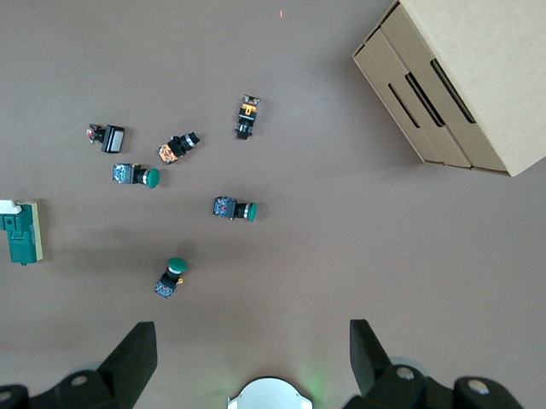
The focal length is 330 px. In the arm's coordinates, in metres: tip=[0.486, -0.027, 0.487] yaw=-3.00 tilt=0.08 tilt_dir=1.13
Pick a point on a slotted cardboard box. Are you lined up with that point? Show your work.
Slotted cardboard box: at (455, 68)
Where the gripper would land: (278, 190)
Error right in the image ≈ 0.204 m
Error up in the image ≈ 0.171 m
Image right, in the arm's axes = (cos(yaw), sin(yaw)) = (cos(-3.00), sin(-3.00)) = (-0.990, -0.141)
Image up, in the arm's axes = (-sin(yaw), cos(yaw)) = (0.141, -0.990)
Move = error right × image right + error up × image up = 0.204 × (-0.990, -0.141) + 0.171 × (0.141, -0.990) = (-0.178, -0.198) m
Target = tip + move = (0.486, -0.027) + (-0.178, -0.198) = (0.308, -0.225) m
Length of the move = √((-0.178)² + (-0.198)²) = 0.266 m
Lined up (within 0.02 m)? 0.266 ≥ 0.02, so no
